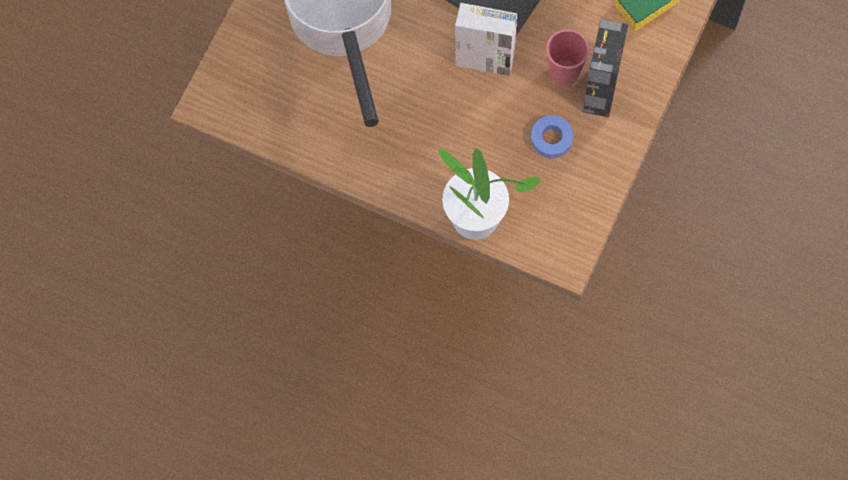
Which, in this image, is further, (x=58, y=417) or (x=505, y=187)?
(x=58, y=417)

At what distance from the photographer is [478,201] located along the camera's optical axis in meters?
2.768

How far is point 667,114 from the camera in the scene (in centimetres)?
383.2

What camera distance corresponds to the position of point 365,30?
113.28 inches

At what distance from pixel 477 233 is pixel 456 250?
97.1cm

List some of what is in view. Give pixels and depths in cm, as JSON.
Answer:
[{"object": "cup", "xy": [566, 56], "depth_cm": 291.7}]

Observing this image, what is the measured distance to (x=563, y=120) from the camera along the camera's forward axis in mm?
2881

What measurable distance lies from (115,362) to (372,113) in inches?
45.17

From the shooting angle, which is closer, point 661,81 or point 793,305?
point 661,81

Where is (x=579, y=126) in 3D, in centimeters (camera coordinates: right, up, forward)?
(24.4, 17.8, 289.7)

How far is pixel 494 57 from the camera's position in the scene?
9.413 feet

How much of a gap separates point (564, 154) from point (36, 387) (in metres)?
1.344

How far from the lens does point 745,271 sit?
12.218ft

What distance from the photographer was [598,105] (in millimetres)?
2863

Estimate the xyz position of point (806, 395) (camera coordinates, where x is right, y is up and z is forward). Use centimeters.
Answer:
(75.5, -30.7, 364.3)

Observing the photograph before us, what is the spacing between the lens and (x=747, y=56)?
386.8cm

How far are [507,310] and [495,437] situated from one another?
0.261m

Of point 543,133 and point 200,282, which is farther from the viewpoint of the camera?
point 200,282
